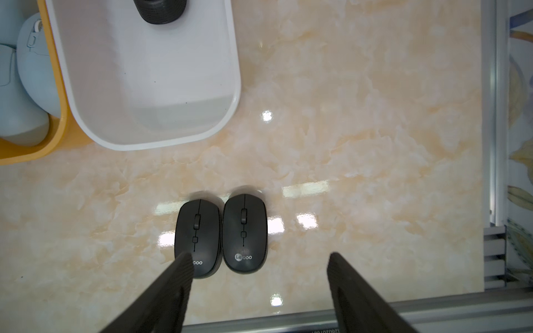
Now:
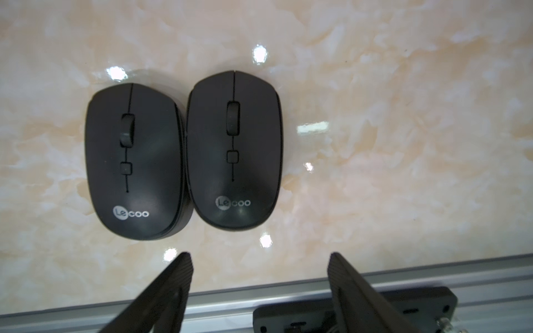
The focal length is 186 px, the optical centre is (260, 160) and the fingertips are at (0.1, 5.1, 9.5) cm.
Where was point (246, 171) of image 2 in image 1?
[249, 241]
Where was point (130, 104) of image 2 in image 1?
[199, 209]
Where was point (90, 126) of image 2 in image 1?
[179, 219]
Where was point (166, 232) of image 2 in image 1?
[208, 274]
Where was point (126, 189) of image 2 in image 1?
[194, 249]
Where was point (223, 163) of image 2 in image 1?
[239, 237]
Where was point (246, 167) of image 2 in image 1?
[250, 239]
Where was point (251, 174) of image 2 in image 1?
[252, 243]
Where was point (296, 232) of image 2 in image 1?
[280, 277]
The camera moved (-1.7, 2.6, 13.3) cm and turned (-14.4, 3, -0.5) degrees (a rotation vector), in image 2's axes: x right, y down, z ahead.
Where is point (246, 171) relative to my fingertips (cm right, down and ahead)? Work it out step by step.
Same point in image 1: (249, 241)
Lens distortion: small, but non-square pixels can throw off triangulation
Depth by eye ~ 10.6 cm
Right of the camera = (x - centre x) * depth / focal length = (246 - 260) * 10.6 / 186 = -0.8 cm
Down from the camera = (y - centre y) * depth / focal length = (171 - 160) * 10.6 / 186 = 0.6 cm
Offset = (right, down, depth) - fingertips = (-0.8, 0.6, 10.6) - (0.1, 5.1, 9.5) = (-0.9, -4.5, 1.1) cm
Is that point where the fingertips would close? no
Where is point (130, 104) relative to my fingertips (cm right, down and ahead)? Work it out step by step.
Same point in image 1: (199, 209)
Lens distortion: small
With the camera's turn undone = (199, 209) rotated by (14.4, -3, 0.5) degrees = (190, 161)
Disparity in x = 190 - 130 = 60 px
Pixels from centre = 190 - 260 = -70 px
Depth = (focal length * move right - pixels from centre * move ahead) / disparity = (186 * (-1.7) - (-70) * 13.3) / 60 = (-316.2 - (-931)) / 60 = 614.8 / 60 = 10.2 cm
Right of the camera ~ -7.1 cm
Down from the camera ~ -2.8 cm
Offset = (right, down, depth) - fingertips = (-7.1, -2.8, 10.2) - (0.1, 5.1, 9.5) = (-7.2, -7.9, 0.7) cm
Is that point where the fingertips would close? no
